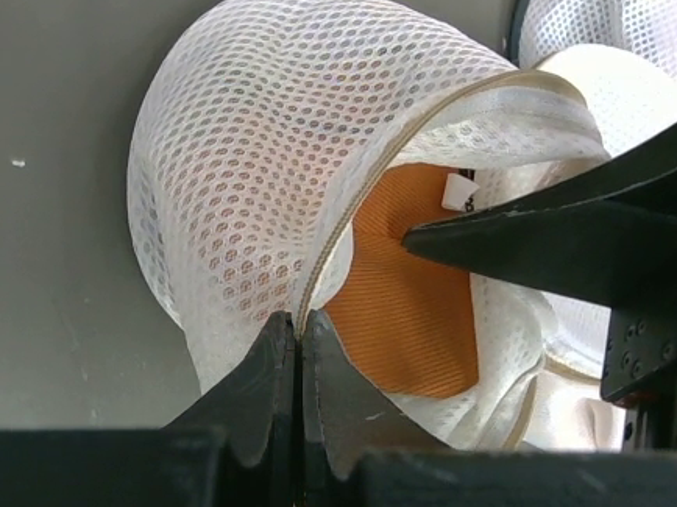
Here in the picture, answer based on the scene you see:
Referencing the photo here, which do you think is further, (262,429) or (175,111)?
(175,111)

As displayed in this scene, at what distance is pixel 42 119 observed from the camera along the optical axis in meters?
0.194

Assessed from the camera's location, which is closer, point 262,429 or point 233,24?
point 262,429

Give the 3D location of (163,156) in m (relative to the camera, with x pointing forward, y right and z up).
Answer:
(0.187, -0.055, 0.030)

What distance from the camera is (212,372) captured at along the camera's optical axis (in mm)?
168

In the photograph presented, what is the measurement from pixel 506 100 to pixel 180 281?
107 mm

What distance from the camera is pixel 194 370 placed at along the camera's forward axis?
0.243 meters

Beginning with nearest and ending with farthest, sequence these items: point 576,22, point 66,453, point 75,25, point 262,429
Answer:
point 66,453 → point 262,429 → point 75,25 → point 576,22

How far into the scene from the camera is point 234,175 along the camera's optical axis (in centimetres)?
17.6

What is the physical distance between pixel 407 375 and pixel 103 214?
4.82 inches

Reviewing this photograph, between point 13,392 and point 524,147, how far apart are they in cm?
18.4

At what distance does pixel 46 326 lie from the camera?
20.2cm

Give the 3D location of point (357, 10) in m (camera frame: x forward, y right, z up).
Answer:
(0.205, 0.006, 0.082)

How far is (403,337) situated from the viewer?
0.224m

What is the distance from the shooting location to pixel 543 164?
0.221 meters

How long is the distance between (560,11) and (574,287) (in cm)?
19.2

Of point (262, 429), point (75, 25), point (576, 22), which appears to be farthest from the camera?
point (576, 22)

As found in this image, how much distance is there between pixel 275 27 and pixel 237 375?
5.69 inches

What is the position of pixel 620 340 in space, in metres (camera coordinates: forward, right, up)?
(0.213, 0.095, -0.030)

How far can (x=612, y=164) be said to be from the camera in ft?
0.619

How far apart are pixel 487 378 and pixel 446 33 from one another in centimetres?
12.6

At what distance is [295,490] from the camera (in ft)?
0.321

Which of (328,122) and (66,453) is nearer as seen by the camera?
(66,453)
